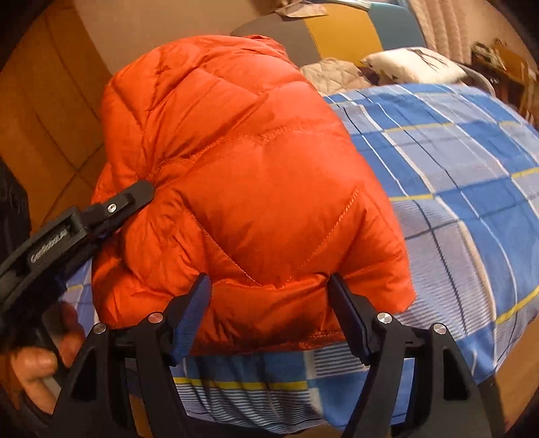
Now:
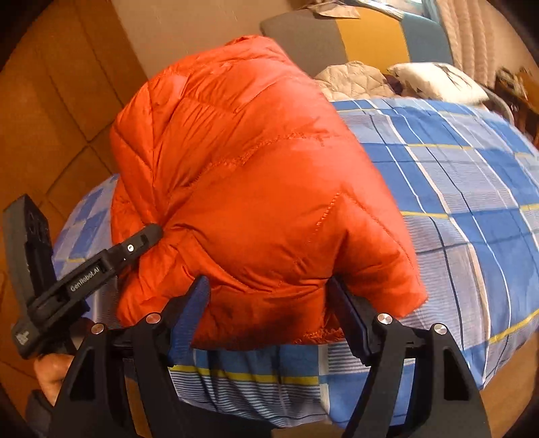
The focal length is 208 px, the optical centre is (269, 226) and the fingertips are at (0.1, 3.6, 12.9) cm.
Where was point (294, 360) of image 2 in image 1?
[279, 366]
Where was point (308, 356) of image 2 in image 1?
[293, 362]
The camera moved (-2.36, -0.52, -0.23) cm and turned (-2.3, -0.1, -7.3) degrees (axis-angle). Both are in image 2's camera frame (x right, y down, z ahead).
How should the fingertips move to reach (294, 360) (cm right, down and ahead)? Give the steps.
Match in image 1: (279, 366)
Lens distortion: too large to triangulate
Depth by eye ≈ 13.5 cm
Right of the camera ≈ 1.9 cm
Down from the camera ≈ 10.3 cm
Offset = (right, down, depth) - fingertips = (1.9, 10.3, 13.5) - (0.1, 3.6, 12.9) = (1.8, 6.7, 0.6) cm
Between the fingers? no
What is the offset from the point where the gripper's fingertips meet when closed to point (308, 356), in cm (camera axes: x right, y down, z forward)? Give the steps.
Match in image 1: (293, 362)
Lens distortion: too large to triangulate
Depth by eye ≈ 13.4 cm
Right of the camera ≈ 3.0 cm
Down from the camera ≈ 9.9 cm
Offset = (right, down, depth) - fingertips = (3.0, 9.9, 13.4) - (0.1, 3.6, 12.9) = (2.9, 6.3, 0.5) cm
Between the fingers? no
